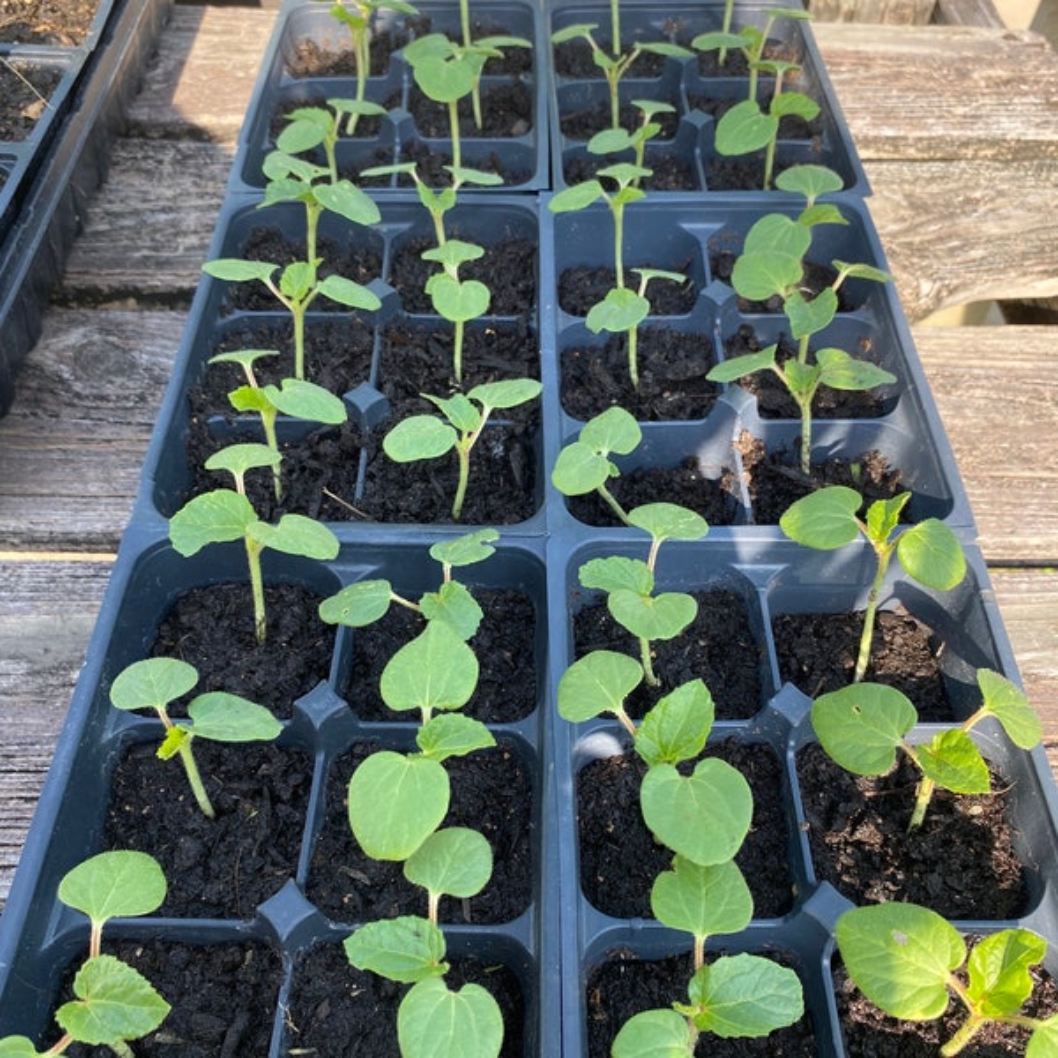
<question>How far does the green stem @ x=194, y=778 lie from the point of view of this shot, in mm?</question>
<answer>It's roughly 444 millimeters from the lens.</answer>
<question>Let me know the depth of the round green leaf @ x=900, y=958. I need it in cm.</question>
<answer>That's 38.8 centimeters.</answer>
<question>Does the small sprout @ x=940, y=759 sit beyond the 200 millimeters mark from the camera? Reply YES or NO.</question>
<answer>YES</answer>
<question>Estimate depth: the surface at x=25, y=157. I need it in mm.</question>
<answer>I'd say 582 millimeters.</answer>
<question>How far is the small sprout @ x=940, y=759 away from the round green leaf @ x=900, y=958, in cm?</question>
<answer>5.6 centimeters or so.</answer>
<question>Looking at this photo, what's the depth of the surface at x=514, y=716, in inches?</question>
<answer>Looks like 18.8 inches.</answer>
